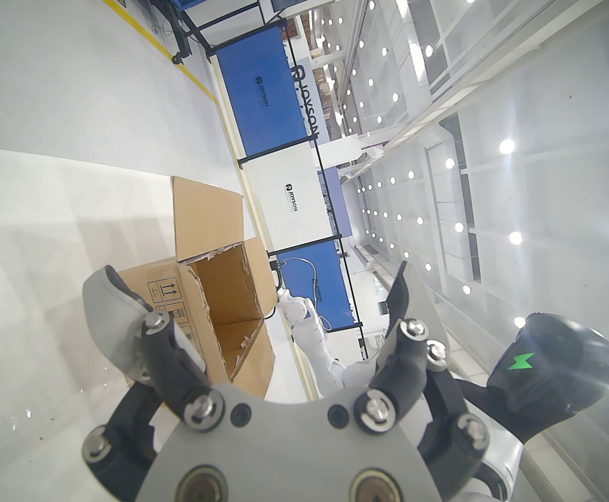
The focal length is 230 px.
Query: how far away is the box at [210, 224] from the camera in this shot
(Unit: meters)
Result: 0.408
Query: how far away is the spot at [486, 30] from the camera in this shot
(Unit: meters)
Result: 3.121
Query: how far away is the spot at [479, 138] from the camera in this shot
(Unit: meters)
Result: 4.095
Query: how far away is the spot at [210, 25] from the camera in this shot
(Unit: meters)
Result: 2.372
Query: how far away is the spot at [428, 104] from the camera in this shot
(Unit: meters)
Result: 4.545
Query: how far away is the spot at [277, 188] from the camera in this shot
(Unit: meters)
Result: 3.151
